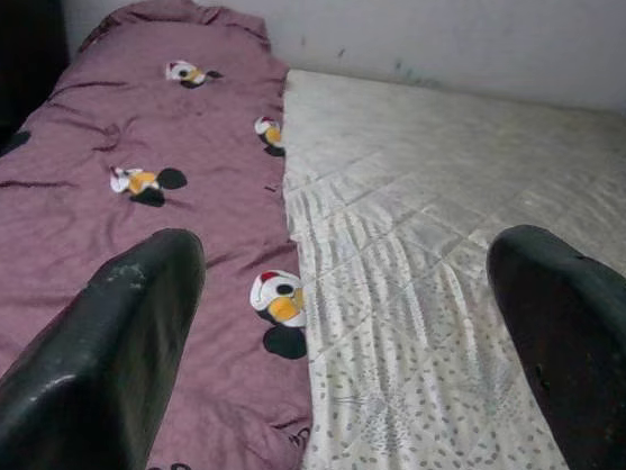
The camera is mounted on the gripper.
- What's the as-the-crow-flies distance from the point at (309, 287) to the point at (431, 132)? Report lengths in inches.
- 26.5 inches.
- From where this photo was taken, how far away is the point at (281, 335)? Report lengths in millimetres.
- 532 millimetres.
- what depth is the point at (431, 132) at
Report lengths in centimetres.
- 113.3 centimetres.
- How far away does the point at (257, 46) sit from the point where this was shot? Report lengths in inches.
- 46.4 inches.
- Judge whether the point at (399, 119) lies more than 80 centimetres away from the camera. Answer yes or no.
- Yes.
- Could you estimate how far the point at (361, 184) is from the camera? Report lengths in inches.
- 34.1 inches.
